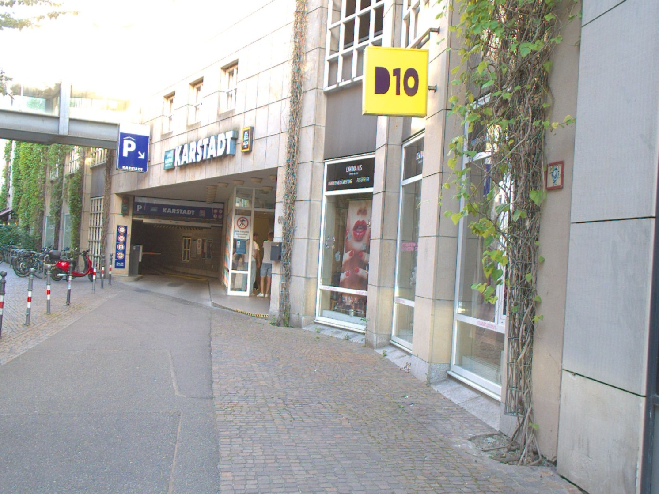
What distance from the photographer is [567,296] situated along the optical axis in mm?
5478

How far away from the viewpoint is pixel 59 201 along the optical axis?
121 ft

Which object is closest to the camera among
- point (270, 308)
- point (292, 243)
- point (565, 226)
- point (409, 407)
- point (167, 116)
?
point (565, 226)

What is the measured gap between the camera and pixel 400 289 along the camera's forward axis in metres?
11.6

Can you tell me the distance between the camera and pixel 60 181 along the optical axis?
36875 millimetres

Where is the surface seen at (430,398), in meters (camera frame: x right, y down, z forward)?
(1.10, 1.57, 7.82)

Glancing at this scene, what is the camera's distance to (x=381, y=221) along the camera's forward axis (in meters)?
11.9

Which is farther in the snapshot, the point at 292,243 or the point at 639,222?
the point at 292,243

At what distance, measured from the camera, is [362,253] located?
44.4 feet

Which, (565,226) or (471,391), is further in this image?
(471,391)

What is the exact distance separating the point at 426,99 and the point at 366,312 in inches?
212

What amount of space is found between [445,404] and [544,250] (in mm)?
2997

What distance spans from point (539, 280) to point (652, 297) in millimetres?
1575

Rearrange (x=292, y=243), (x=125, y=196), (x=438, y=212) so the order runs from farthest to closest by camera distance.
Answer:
(x=125, y=196) > (x=292, y=243) > (x=438, y=212)

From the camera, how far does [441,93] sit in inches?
357

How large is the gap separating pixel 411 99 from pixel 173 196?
1919 centimetres

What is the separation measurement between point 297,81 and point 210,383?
8379 mm

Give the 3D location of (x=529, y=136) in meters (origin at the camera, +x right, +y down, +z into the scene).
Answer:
(1.63, -0.86, 5.87)

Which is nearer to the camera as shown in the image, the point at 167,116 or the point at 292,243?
the point at 292,243

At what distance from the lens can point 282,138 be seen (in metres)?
15.7

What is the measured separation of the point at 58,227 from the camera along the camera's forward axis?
3689 centimetres

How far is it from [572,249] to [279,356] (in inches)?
226

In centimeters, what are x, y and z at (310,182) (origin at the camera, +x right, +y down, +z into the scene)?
(-38, -124, 1447)
